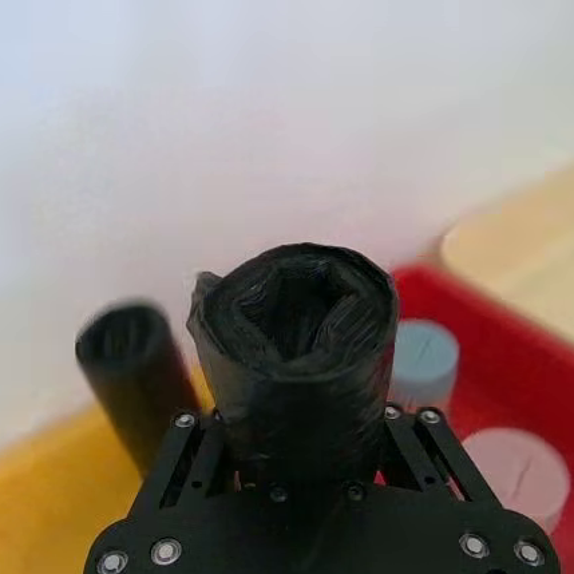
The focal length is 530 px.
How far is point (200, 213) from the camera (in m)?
0.300
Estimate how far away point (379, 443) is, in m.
0.143
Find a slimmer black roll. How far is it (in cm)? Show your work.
Position in the image: (129, 355)
Edge pixels: (100, 403), (182, 363)
Size in the image = √((182 - 100)² + (403 - 363)²) = 91 px
Actual size ≈ 3.9 cm
Distance from the camera = focal length × actual size / size in the image = 530 × 3.9 / 91 = 22.7 cm
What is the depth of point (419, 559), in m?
0.102
